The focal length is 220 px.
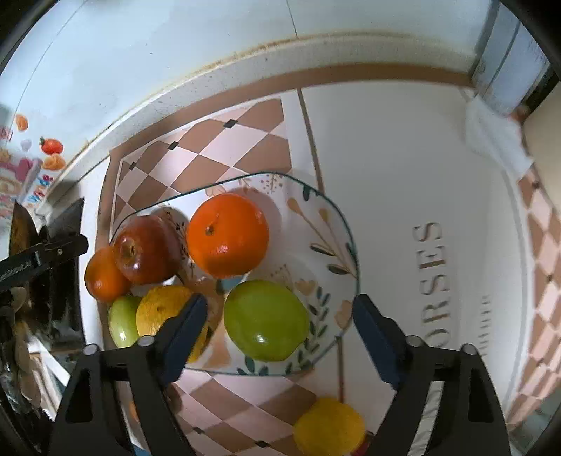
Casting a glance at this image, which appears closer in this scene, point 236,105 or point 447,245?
point 447,245

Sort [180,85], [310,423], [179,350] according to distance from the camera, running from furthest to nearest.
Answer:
[180,85]
[310,423]
[179,350]

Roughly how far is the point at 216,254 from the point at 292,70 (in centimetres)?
23.4

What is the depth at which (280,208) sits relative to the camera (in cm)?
17.3

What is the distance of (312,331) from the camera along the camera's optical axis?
0.149 metres

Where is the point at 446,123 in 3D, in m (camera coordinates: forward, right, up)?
(0.158, 0.183, 0.125)

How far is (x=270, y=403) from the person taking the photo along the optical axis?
0.525 feet

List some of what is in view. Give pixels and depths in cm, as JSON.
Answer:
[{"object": "green apple", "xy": [266, 320], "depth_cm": 11.5}, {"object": "checkered mat", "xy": [210, 148], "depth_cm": 21.7}]

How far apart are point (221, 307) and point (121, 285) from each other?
0.344 feet

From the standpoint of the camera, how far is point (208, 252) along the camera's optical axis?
0.453 ft

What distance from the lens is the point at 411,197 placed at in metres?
0.160

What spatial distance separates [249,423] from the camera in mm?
160

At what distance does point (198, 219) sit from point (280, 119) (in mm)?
138

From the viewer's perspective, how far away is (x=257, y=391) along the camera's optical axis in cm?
16.5

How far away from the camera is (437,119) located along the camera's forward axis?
16.1cm

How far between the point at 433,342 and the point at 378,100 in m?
0.244

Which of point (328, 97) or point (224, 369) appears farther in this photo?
point (328, 97)

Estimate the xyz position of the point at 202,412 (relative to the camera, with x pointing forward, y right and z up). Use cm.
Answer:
(17.3, -8.7, -19.6)
